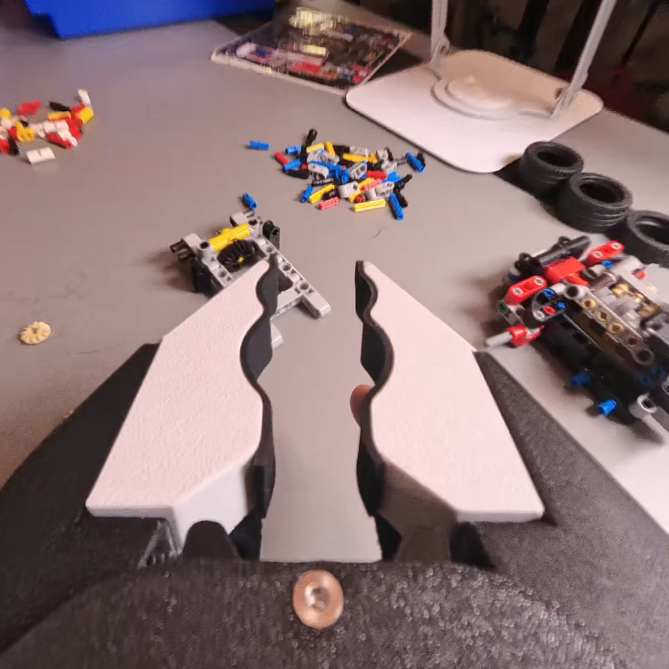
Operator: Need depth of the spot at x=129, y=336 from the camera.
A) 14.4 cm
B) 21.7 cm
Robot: B)
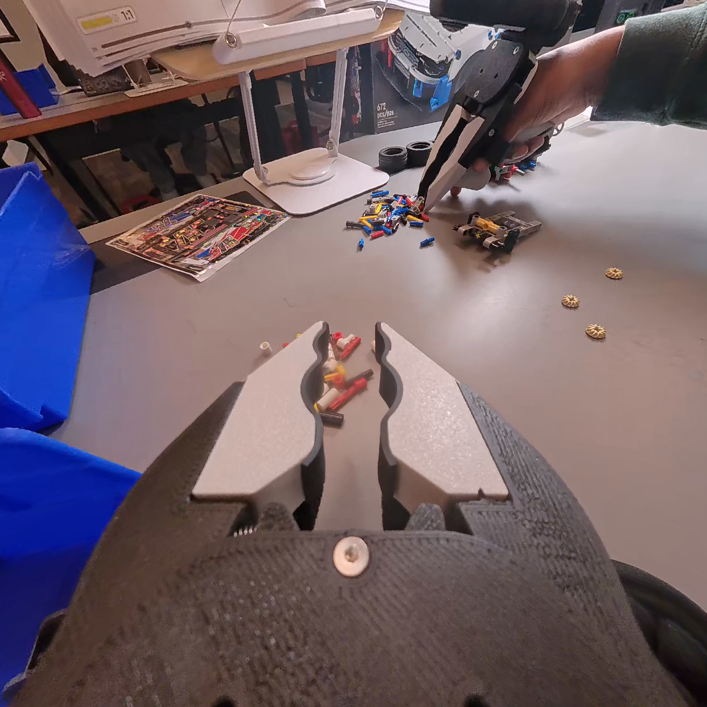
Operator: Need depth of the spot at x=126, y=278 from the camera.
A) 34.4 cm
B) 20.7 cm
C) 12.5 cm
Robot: A)
